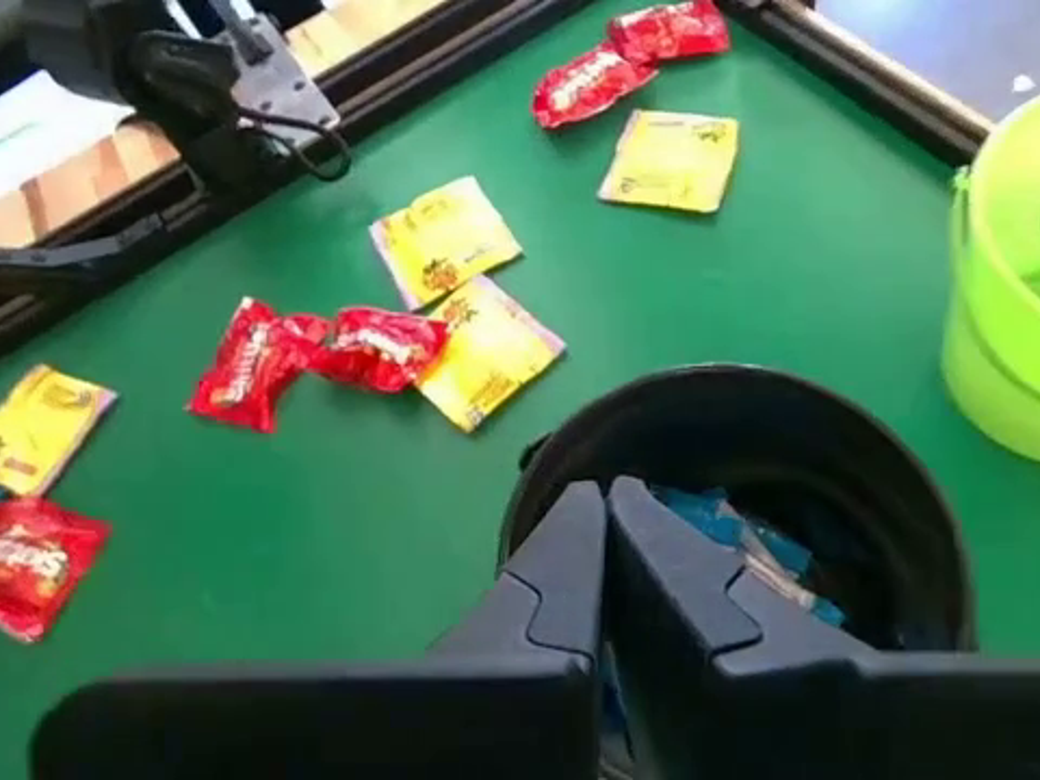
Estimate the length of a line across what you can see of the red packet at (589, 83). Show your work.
Physical size ≈ 7.5 cm
Opposite edges: (534, 112), (628, 63)
Apparent size = √((628 − 534)² + (112 − 63)²) = 106 px
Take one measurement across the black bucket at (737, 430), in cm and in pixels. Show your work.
Physical size ≈ 13.8 cm
Opposite edges: (538, 442), (960, 541)
Apparent size = √((960 − 538)² + (541 − 442)²) = 433 px
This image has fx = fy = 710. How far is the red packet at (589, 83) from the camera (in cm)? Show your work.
Distance = focal length × physical size / apparent size = 710 × 7.5 / 106 = 50.2 cm
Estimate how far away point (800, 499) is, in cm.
31.1
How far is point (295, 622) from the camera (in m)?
0.365
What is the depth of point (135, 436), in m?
0.444
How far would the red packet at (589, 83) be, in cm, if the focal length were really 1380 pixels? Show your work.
Distance = focal length × physical size / apparent size = 1380 × 7.5 / 106 = 97.6 cm
